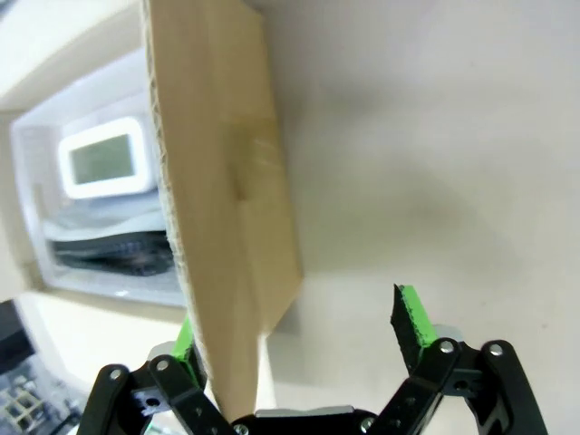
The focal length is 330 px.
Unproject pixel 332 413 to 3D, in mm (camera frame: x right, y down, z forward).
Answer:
(12, 53, 82)

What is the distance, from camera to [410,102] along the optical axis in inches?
9.75

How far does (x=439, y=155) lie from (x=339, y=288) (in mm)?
153

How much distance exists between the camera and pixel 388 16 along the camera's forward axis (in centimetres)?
23.2

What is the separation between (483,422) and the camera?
8.2 cm

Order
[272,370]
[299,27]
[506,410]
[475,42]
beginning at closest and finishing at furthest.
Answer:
[506,410]
[475,42]
[299,27]
[272,370]

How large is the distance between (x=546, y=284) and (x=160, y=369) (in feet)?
1.04

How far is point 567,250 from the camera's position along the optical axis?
8.96 inches

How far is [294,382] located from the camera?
36.3cm

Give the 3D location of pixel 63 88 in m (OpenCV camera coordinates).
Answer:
(-0.272, -0.164, 0.308)

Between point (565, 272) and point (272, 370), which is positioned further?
point (272, 370)

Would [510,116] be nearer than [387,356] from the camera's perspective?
Yes

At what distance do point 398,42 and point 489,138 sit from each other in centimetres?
11.0

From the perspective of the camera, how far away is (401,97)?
0.817 feet

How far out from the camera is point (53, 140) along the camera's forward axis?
37.5 cm

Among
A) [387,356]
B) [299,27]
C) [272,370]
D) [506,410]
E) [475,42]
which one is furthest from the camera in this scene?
[272,370]

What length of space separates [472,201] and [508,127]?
0.07 m

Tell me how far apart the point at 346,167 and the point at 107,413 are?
25.1 cm

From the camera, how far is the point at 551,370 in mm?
255

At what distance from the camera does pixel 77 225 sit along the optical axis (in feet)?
0.91

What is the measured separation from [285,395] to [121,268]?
0.25 meters

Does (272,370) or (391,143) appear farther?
(272,370)

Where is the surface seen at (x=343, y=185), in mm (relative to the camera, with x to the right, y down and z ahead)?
(46, -34, 284)
